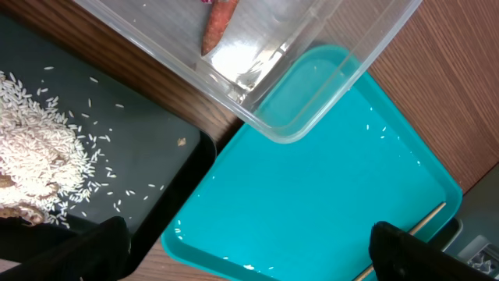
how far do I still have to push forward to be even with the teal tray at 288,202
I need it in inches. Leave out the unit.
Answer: 7.5
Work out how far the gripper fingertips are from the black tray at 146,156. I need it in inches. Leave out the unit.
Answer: 7.4
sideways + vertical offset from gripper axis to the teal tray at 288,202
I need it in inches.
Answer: right: 2.0, down: 5.7
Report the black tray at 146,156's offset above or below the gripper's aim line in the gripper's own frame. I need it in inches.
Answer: down: 2.1
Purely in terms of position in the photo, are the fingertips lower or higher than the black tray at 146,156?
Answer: lower
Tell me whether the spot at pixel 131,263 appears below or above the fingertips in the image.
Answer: below
